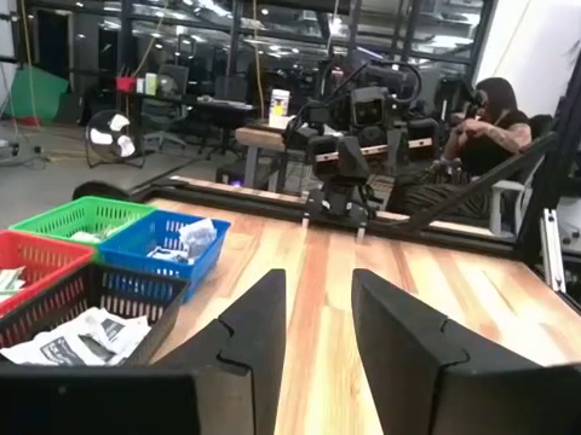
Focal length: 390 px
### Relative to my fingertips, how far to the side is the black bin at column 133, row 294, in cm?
Left 16.4 centimeters.

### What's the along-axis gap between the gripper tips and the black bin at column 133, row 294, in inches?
9.7 inches.

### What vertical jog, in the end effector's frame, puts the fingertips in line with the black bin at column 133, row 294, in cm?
Down 14.7 centimeters.

